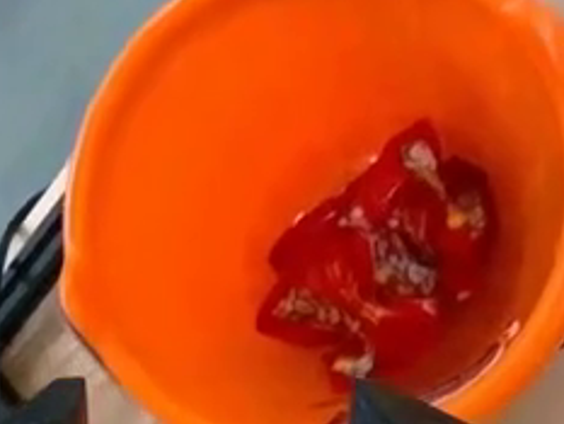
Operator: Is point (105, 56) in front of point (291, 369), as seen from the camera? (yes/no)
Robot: no
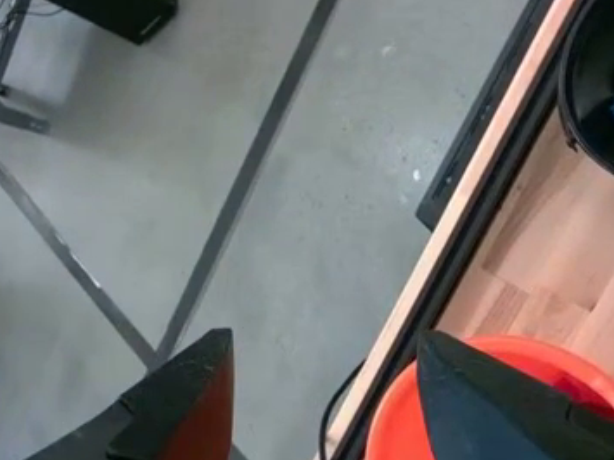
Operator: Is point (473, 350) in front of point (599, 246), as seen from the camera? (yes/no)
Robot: yes
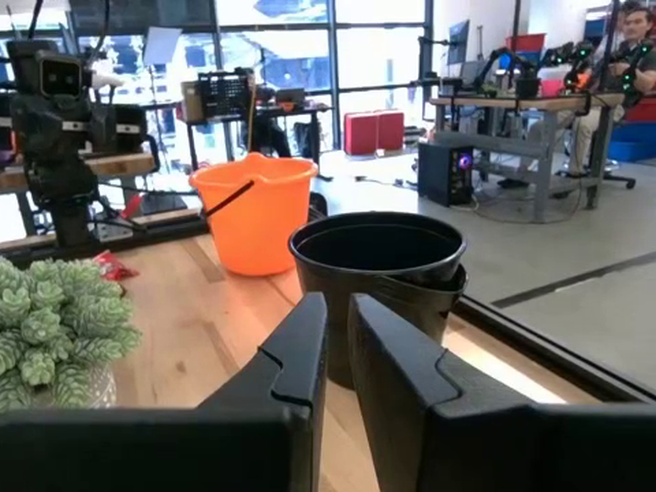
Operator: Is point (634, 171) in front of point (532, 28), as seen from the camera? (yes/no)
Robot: no
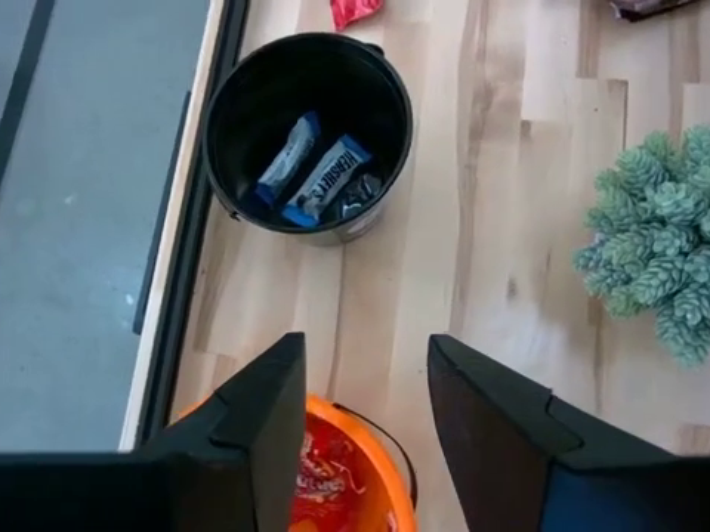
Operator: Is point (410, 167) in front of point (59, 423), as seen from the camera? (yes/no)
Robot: yes
